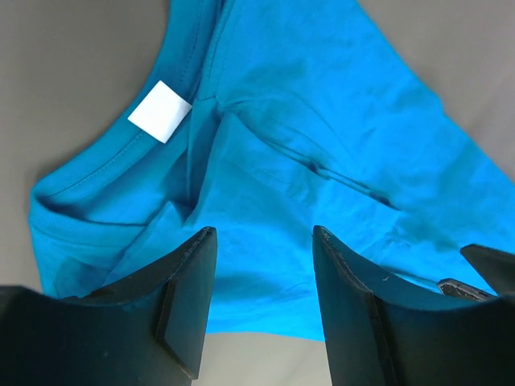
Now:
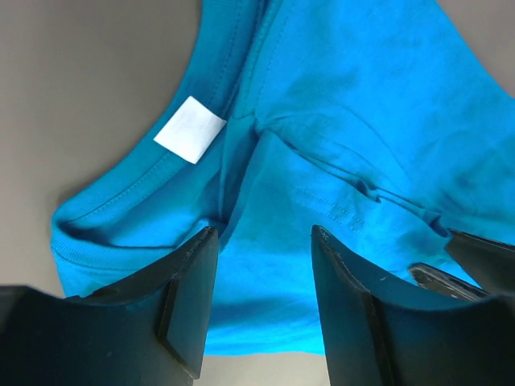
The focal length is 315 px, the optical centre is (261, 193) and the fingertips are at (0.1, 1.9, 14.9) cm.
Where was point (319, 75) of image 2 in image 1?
[270, 65]
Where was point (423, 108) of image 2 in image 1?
[360, 98]
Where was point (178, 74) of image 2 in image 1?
[149, 62]
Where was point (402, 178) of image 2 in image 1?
[348, 161]
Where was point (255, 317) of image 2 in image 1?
[222, 293]
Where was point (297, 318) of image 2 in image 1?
[262, 295]
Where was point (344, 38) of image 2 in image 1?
[289, 33]
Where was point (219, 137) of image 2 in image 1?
[186, 119]
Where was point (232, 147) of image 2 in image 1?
[198, 127]
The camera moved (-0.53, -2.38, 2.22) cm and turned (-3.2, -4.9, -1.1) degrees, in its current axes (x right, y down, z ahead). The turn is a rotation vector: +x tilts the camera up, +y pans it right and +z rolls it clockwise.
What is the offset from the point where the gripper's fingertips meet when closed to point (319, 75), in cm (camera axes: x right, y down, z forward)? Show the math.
Same point in image 1: (270, 65)
Lens distortion: small
Corrected for the turn = (270, 65) rotated by (3.2, 4.9, 1.1) degrees = (300, 44)
Shift in y = 44 - 75 = -31 px
Pixels from centre = 44 - 193 = -149 px
Depth = (focal length * move down - pixels from centre * move ahead) / shift = (315 * (-2.38) - (-149) * 2.22) / (-31) = (-749.7 - (-330.78)) / (-31) = -418.92 / (-31) = 13.5 cm
Right of the camera = (x - centre x) * depth / focal length = (319 - 261) * 13.5 / 315 = 2.5 cm
Down from the camera = (y - centre y) * depth / focal length = (75 - 193) * 13.5 / 315 = -5.1 cm
Offset = (right, down, depth) - fingertips = (2.5, -5.1, 13.5) - (0.1, 1.9, 14.9) = (2.4, -7.0, -1.4) cm
Between the fingers? no
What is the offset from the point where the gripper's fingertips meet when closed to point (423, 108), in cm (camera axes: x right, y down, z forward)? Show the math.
Same point in image 1: (360, 98)
Lens distortion: small
Corrected for the turn = (360, 98) rotated by (3.2, 4.9, 1.1) degrees = (395, 77)
Shift in y = 77 - 108 = -31 px
Pixels from centre = 77 - 193 = -116 px
Depth = (focal length * move down - pixels from centre * move ahead) / shift = (315 * (-2.38) - (-116) * 2.22) / (-31) = (-749.7 - (-257.52)) / (-31) = -492.18 / (-31) = 15.9 cm
Right of the camera ≈ 8.3 cm
Down from the camera ≈ -4.4 cm
Offset = (right, down, depth) - fingertips = (8.3, -4.4, 15.9) - (0.1, 1.9, 14.9) = (8.2, -6.3, 1.0) cm
Between the fingers? no
